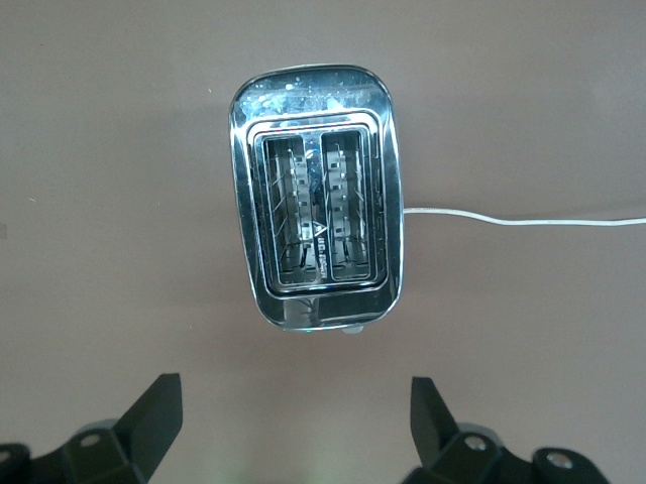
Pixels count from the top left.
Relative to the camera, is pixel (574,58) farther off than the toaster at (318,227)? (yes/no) yes
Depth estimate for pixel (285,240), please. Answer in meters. 0.382 meters
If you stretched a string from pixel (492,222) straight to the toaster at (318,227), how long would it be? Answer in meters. 0.300 meters
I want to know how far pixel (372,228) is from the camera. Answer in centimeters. 37.5 centimeters
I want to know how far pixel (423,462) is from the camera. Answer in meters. 0.135 meters
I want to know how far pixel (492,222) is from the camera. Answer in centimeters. 55.3 centimeters
